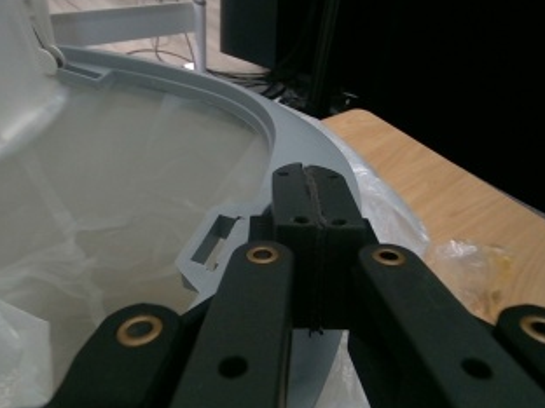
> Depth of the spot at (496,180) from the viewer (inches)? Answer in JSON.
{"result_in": 48.3}
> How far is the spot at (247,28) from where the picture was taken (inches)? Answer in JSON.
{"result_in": 72.1}
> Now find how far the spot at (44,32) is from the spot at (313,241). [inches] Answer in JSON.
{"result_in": 6.9}
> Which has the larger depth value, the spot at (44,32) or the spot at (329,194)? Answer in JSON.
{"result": "spot at (44,32)"}
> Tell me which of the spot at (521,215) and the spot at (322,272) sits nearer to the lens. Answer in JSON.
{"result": "spot at (322,272)"}
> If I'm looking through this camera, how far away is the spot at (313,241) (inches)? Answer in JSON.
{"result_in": 3.3}
